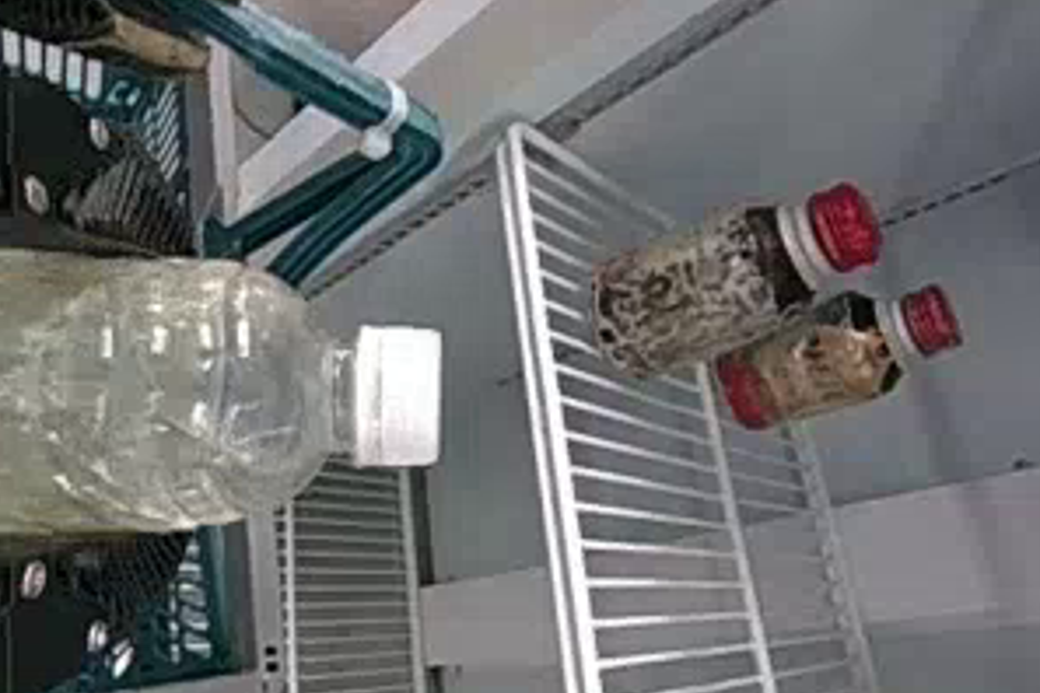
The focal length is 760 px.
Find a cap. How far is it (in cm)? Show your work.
Pixel: (397, 365)
Edges: (397, 330), (397, 463)
Span in the image = 463 − 330 = 133 px
True span ≈ 2.8 cm
Distance = focal length × true span ÷ span in the image = 760 × 2.8 ÷ 133 = 16.0 cm
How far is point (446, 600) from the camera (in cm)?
83.6
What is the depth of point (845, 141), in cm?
46.8
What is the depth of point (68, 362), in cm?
13.8
